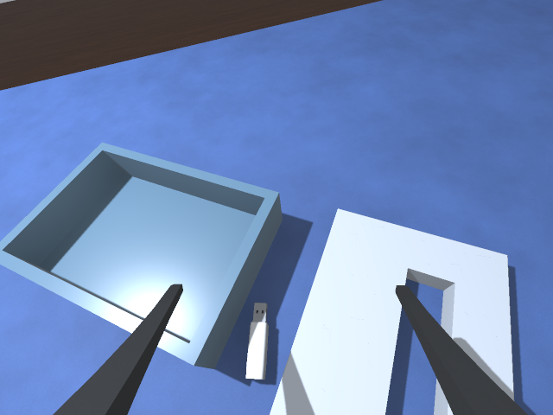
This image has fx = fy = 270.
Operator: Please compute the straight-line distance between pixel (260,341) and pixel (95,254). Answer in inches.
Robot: 6
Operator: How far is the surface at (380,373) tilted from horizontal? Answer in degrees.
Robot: 0
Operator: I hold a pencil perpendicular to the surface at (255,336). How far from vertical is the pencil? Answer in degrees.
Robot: 1
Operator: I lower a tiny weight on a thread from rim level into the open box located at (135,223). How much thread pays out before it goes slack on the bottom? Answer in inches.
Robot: 1
